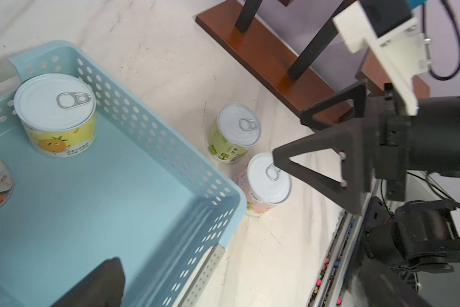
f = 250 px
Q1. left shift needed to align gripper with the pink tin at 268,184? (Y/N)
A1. N

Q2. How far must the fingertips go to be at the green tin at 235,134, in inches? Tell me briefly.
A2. Around 11.3 inches to the green tin at 235,134.

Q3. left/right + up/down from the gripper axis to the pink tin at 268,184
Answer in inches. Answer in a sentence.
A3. Move the gripper 1.4 inches right and 5.3 inches down.

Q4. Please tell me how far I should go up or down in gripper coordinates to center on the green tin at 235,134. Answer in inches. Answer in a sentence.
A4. It's 3.2 inches down in the gripper's frame.

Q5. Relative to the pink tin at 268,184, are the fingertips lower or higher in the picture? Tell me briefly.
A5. In the picture, the fingertips appear lower than the pink tin at 268,184.

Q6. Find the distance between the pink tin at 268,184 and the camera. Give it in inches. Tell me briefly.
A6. 14.2 inches, roughly.

